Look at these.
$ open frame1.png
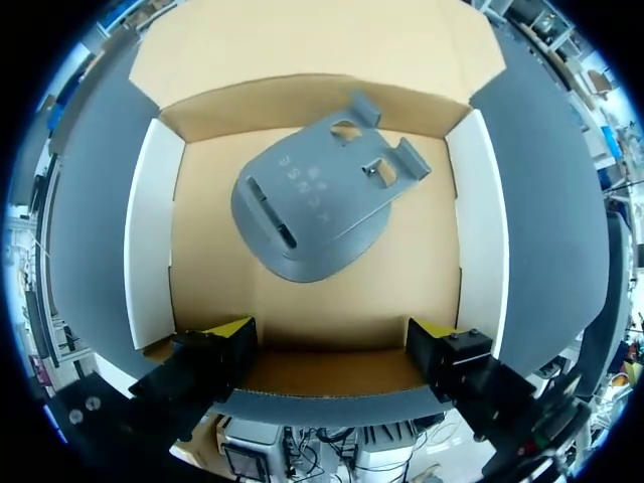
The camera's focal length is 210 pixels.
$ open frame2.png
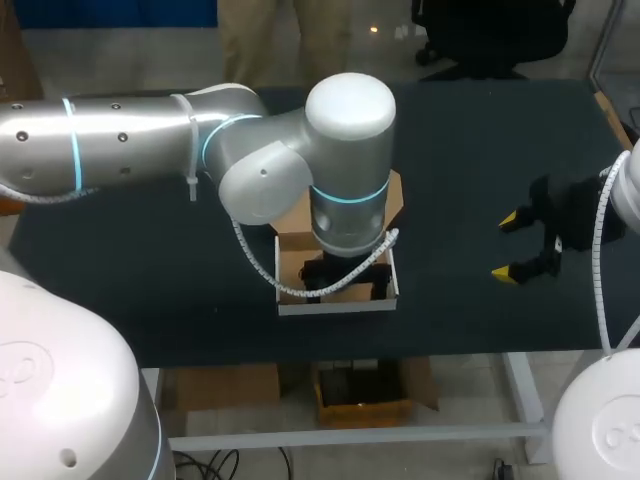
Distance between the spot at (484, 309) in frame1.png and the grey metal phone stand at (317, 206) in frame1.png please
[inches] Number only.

5

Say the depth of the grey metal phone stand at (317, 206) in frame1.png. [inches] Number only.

5

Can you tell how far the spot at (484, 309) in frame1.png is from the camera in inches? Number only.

4

